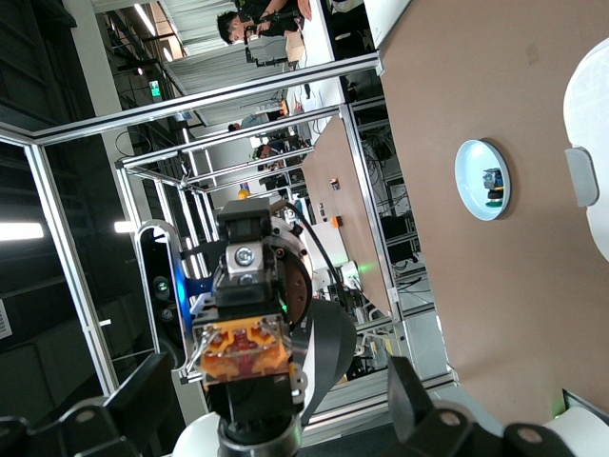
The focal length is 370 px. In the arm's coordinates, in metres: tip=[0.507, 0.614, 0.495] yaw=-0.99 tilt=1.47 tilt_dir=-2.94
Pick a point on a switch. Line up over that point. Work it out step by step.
Switch: pixel (243, 347)
Spot straight below the gripper: (282, 364)
Error right in the image ≈ -0.012 m
Error up in the image ≈ 0.015 m
Image right, in the arm's axes = (cos(yaw), sin(yaw)) = (cos(-0.99), sin(-0.99)) = (0.549, -0.836)
Image up, in the arm's axes = (-sin(yaw), cos(yaw)) = (0.836, 0.549)
Move = error right * image right + error up * image up = -0.012 * (0.549, -0.836) + 0.015 * (0.836, 0.549) = (0.006, 0.018) m
New position = tip + move = (0.507, 0.614) + (0.006, 0.018) = (0.513, 0.632) m
Distance to move = sqrt(0.006^2 + 0.018^2) = 0.019 m
Already lined up (within 0.02 m)? 0.019 < 0.02, so yes
